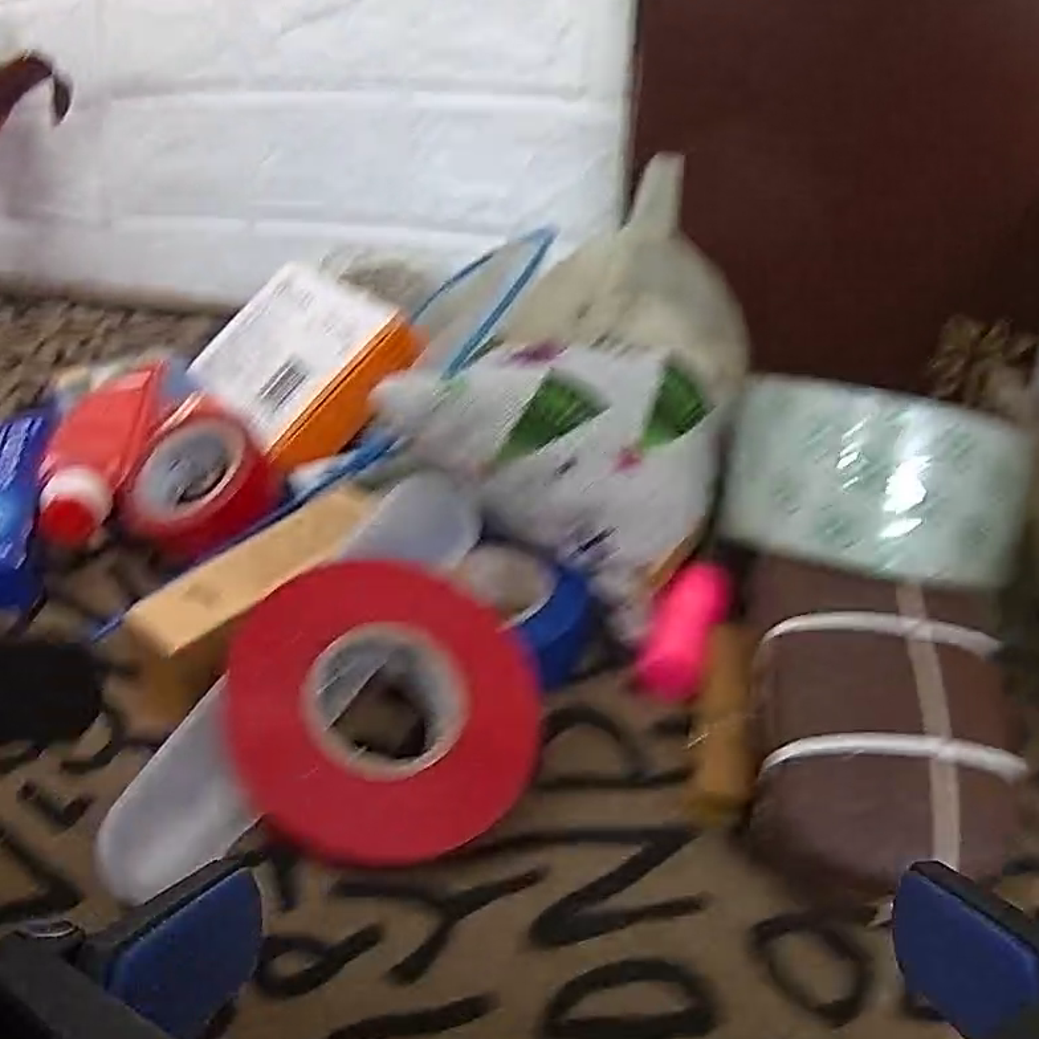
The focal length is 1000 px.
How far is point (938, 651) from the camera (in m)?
0.24
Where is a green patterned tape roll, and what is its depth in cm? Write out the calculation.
Location: (876, 481)
Edges: (859, 570), (896, 393)
Size in pixels = sqrt((896 - 859)^2 + (570 - 393)^2) = 181 px
Real size ≈ 4.8 cm
Depth = focal length * real size / size in pixels = 1000 * 4.8 / 181 = 26.5 cm
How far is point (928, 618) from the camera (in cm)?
24.5
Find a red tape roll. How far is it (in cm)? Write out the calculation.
Location: (339, 626)
Edges: (227, 713), (538, 713)
Size in pixels = 538 - 227 = 311 px
Real size ≈ 7.3 cm
Depth = focal length * real size / size in pixels = 1000 * 7.3 / 311 = 23.5 cm
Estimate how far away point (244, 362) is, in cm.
37.1
